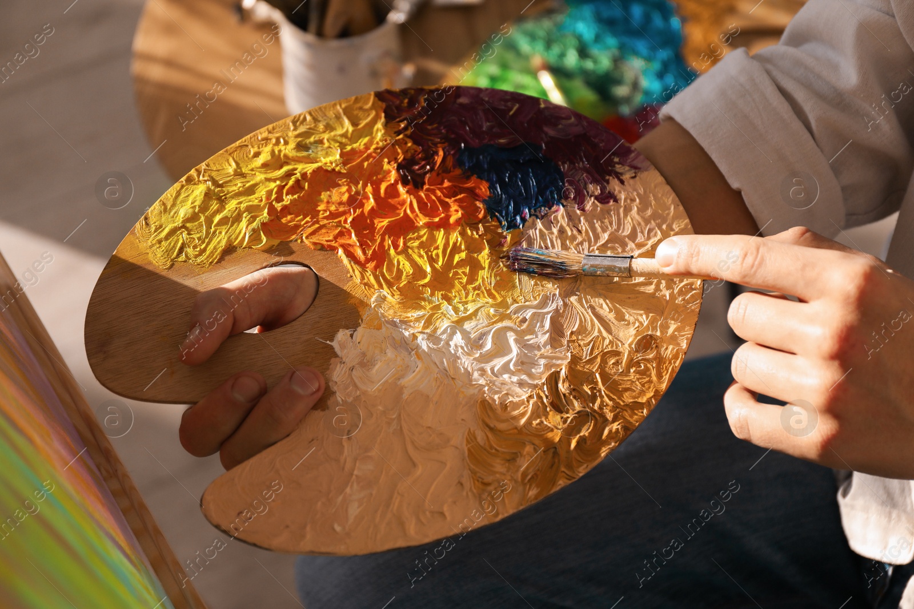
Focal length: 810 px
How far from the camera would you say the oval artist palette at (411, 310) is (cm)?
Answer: 39.6
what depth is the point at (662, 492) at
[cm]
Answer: 49.0
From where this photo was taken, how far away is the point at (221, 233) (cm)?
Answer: 42.0
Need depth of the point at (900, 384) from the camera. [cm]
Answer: 35.6
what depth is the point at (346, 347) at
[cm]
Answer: 38.9
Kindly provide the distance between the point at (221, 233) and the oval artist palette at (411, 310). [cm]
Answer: 11.0
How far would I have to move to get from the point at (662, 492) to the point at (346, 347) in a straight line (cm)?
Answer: 22.6
